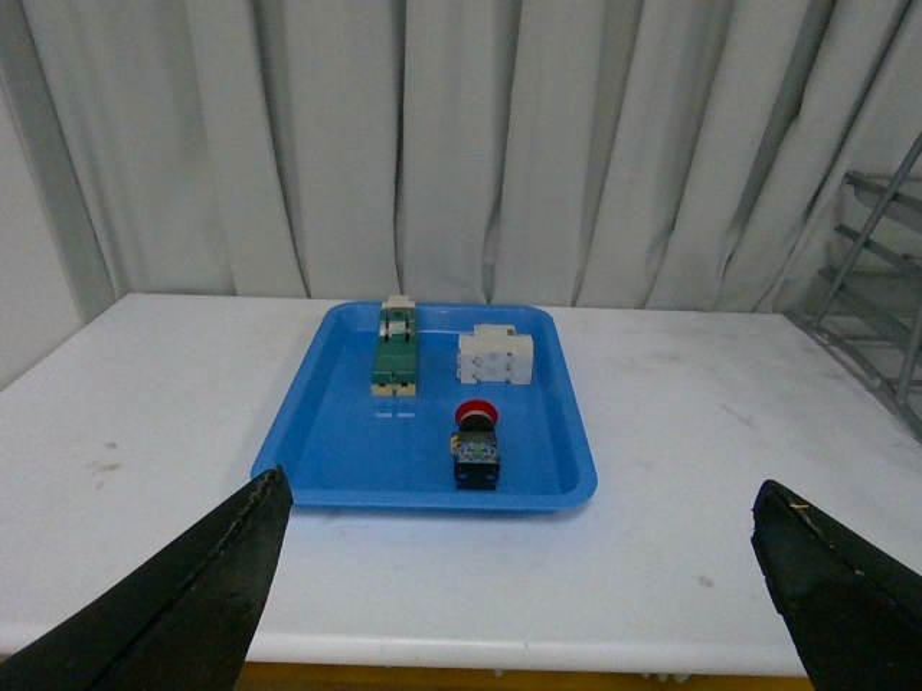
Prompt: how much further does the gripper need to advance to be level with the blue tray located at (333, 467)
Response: 29.4 cm.

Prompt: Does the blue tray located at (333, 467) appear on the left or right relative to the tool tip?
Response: I'm going with left.

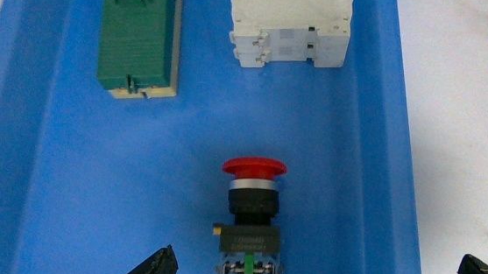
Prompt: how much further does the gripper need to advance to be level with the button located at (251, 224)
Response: 7.3 cm.

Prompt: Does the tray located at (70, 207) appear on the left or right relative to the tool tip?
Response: I'm going with left.

